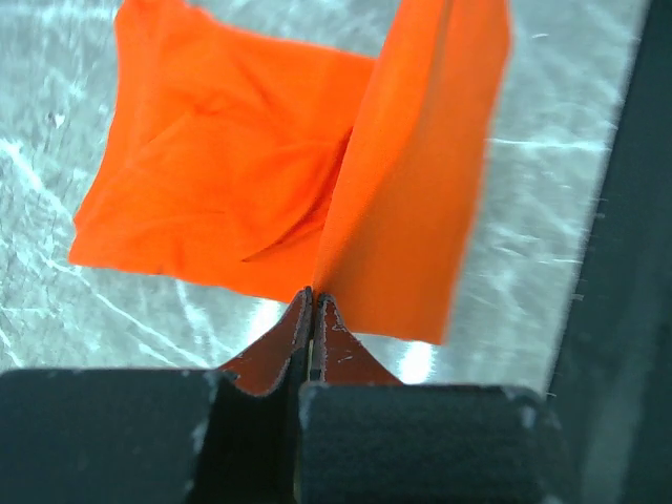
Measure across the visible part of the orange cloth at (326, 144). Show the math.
Real size ≈ 28.4 cm
Endpoints: (116, 101), (481, 176)
Apparent size = √((481 − 116)² + (176 − 101)²) = 373 px
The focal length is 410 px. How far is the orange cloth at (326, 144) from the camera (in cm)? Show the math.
Distance = focal length × real size ÷ apparent size = 410 × 28.4 ÷ 373 = 31.2 cm
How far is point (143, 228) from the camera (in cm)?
29.9
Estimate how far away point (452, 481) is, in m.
0.029
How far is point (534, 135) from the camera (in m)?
0.314
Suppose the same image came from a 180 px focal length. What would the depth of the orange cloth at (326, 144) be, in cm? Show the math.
Distance = focal length × real size ÷ apparent size = 180 × 28.4 ÷ 373 = 13.7 cm
